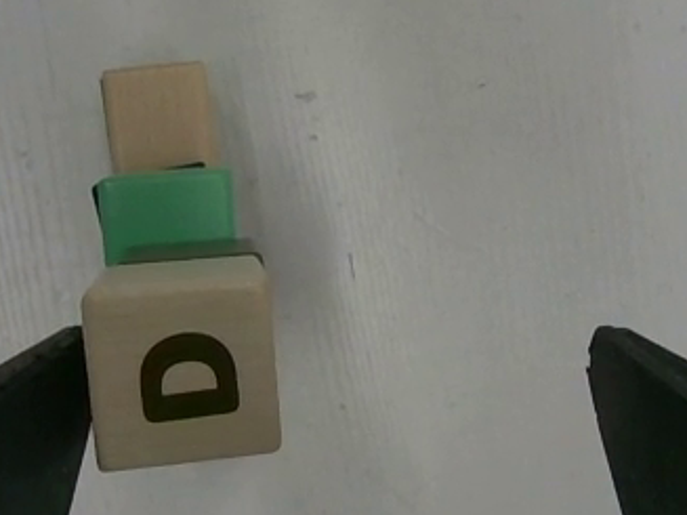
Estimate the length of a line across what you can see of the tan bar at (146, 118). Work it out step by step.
True size ~ 3.1 cm
Edges: (105, 123), (213, 111)
Size in pixels = sqrt((213 - 105)**2 + (123 - 111)**2) = 109 px
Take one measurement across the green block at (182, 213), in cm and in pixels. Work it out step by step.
True size ~ 3.0 cm
Edges: (99, 222), (233, 208)
Size in pixels = sqrt((233 - 99)**2 + (222 - 208)**2) = 135 px
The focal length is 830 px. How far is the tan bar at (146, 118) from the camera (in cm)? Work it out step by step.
Depth = focal length * true size / size in pixels = 830 * 3.1 / 109 = 23.6 cm
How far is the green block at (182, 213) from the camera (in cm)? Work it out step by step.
Depth = focal length * true size / size in pixels = 830 * 3.0 / 135 = 18.4 cm
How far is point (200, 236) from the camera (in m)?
0.19
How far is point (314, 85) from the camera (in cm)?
28.8
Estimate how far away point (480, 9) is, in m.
0.30
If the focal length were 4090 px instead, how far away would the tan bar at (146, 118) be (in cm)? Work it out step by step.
Depth = focal length * true size / size in pixels = 4090 * 3.1 / 109 = 116.3 cm
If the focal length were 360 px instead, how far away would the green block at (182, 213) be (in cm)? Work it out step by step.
Depth = focal length * true size / size in pixels = 360 * 3.0 / 135 = 8.0 cm
